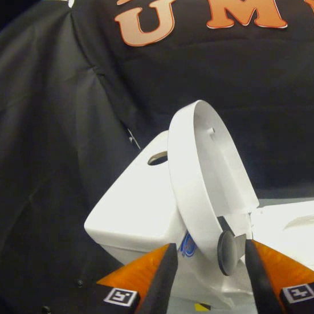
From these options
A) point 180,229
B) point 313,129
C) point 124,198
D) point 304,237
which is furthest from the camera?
point 313,129

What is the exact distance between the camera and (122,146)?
42.51 inches

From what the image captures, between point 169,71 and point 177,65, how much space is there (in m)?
0.061

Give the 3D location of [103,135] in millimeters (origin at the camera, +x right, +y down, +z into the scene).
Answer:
(-307, -135, 1010)

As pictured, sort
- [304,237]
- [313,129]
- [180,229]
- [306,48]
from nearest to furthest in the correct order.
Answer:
[180,229], [304,237], [306,48], [313,129]

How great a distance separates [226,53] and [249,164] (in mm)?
769

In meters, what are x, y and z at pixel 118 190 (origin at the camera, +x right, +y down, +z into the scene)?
(-0.060, 0.055, 0.275)

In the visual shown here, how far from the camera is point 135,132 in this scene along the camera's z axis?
1173 millimetres

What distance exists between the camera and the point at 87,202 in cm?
95.9

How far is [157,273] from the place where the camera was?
0.099 m

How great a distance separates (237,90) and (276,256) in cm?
89.9

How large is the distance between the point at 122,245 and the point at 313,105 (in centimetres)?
102.5

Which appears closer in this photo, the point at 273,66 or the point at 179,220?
the point at 179,220

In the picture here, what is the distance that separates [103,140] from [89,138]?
84 millimetres

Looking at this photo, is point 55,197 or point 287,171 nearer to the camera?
point 55,197

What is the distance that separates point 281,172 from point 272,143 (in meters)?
0.269

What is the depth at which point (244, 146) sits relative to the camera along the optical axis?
983mm

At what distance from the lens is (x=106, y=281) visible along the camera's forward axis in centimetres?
8.9

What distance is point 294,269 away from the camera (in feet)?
0.228

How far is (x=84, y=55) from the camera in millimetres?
871

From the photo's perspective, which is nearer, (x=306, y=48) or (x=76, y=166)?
(x=306, y=48)

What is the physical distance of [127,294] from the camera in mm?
70

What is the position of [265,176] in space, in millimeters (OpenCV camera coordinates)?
(699, 144, 1062)
